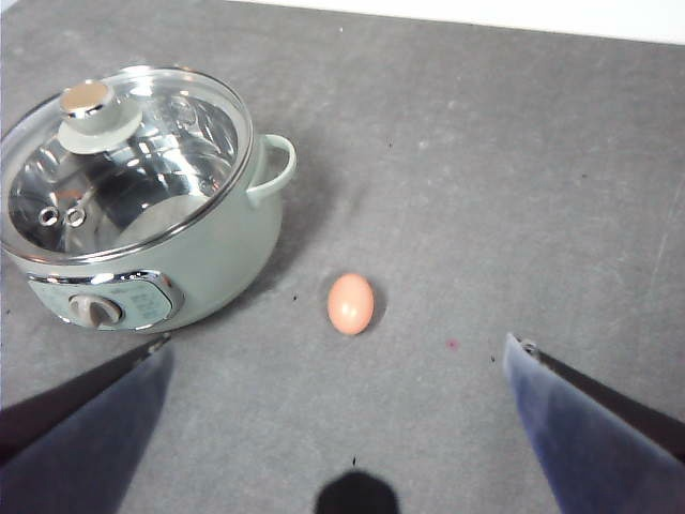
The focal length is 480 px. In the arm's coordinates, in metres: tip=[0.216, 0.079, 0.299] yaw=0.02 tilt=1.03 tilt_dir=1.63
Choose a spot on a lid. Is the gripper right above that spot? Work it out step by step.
Lid: at (112, 166)
Going straight down, the gripper lands: below the picture
Error right in the picture ≈ -0.254 m
Error up in the picture ≈ 0.307 m
Picture right, in the arm's axes = (cos(yaw), sin(yaw)) = (cos(0.02), sin(0.02)) = (1.000, 0.020)
Picture up, in the arm's axes = (-sin(yaw), cos(yaw)) = (-0.020, 1.000)
Move = error right × picture right + error up × picture up = -0.254 × (1.000, 0.020) + 0.307 × (-0.020, 1.000) = (-0.260, 0.302) m
Target = tip + move = (0.216, 0.079) + (-0.260, 0.302) = (-0.044, 0.381) m
Length of the move = √((-0.260)² + 0.302²) = 0.399 m
Lined up (within 0.02 m)? 0.399 ≥ 0.02, so no
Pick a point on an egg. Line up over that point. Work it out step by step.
Egg: at (350, 295)
Going straight down, the gripper lands: below the picture
Error right in the picture ≈ -0.015 m
Error up in the picture ≈ 0.176 m
Picture right, in the arm's axes = (cos(yaw), sin(yaw)) = (cos(0.02), sin(0.02)) = (1.000, 0.020)
Picture up, in the arm's axes = (-sin(yaw), cos(yaw)) = (-0.020, 1.000)
Move = error right × picture right + error up × picture up = -0.015 × (1.000, 0.020) + 0.176 × (-0.020, 1.000) = (-0.019, 0.176) m
Target = tip + move = (0.216, 0.079) + (-0.019, 0.176) = (0.197, 0.255) m
Length of the move = √((-0.019)² + 0.176²) = 0.177 m
Lined up before the move (within 0.02 m)? 0.177 ≥ 0.02, so no
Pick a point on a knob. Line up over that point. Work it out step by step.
Knob: at (96, 311)
Going straight down, the gripper lands: below the picture
Error right in the picture ≈ -0.215 m
Error up in the picture ≈ 0.139 m
Picture right, in the arm's axes = (cos(yaw), sin(yaw)) = (cos(0.02), sin(0.02)) = (1.000, 0.020)
Picture up, in the arm's axes = (-sin(yaw), cos(yaw)) = (-0.020, 1.000)
Move = error right × picture right + error up × picture up = -0.215 × (1.000, 0.020) + 0.139 × (-0.020, 1.000) = (-0.218, 0.135) m
Target = tip + move = (0.216, 0.079) + (-0.218, 0.135) = (-0.002, 0.214) m
Length of the move = √((-0.218)² + 0.135²) = 0.256 m
Lined up before the move (within 0.02 m)? 0.256 ≥ 0.02, so no
